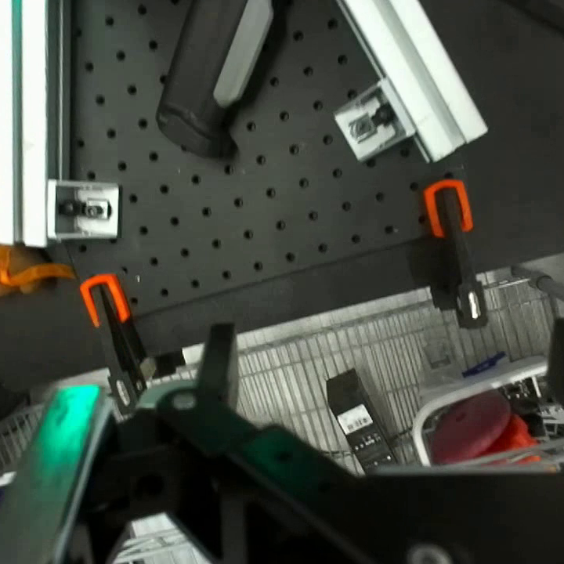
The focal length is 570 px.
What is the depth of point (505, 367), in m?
1.031
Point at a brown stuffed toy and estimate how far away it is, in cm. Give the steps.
Position in the image: (9, 269)
Opposite edges: (17, 246), (26, 293)
Apparent size = √((26 - 17)² + (293 - 246)²) = 48 px
Actual size ≈ 3.7 cm
Depth = focal length × actual size / apparent size = 570 × 3.7 / 48 = 43.9 cm
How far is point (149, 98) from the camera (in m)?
0.430
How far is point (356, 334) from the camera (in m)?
1.154
